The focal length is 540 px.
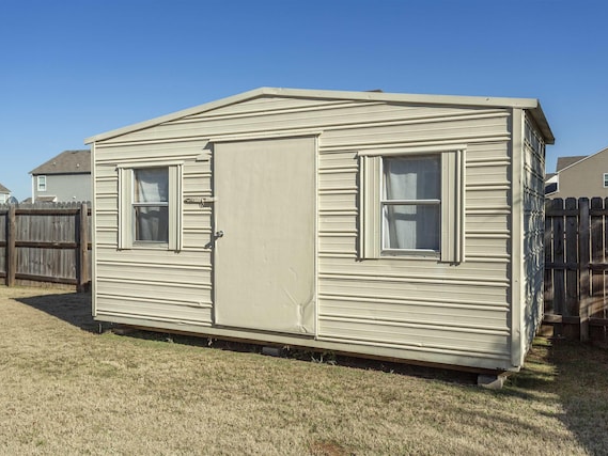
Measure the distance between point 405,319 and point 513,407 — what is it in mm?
1369

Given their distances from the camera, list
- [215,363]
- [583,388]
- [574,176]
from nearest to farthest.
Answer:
[583,388] → [215,363] → [574,176]

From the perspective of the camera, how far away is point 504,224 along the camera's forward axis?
511cm

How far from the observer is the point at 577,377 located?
539 cm

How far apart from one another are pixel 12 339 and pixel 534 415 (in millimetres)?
6509

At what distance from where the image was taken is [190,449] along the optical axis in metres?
3.64

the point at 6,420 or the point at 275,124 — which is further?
the point at 275,124

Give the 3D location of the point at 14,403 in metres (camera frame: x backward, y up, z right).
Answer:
(-4.64, -1.51, -2.49)

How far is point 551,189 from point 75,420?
4043 cm

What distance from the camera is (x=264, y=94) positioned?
248 inches

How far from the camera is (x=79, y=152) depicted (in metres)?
40.2

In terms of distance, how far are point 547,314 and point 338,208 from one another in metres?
3.52

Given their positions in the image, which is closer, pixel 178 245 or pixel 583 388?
pixel 583 388

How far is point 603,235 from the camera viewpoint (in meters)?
6.91

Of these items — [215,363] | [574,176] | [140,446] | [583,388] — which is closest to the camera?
[140,446]

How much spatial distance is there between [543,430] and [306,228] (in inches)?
122

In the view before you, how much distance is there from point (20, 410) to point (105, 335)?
316 cm

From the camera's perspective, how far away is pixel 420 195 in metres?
5.53

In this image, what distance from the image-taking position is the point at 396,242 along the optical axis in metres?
5.66

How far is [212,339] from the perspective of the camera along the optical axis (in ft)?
22.6

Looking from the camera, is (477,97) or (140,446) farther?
(477,97)

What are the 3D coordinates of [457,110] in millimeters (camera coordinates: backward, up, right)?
(-5316, 1163, 1522)

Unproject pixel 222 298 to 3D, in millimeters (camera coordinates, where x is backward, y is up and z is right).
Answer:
(-6546, -857, -988)
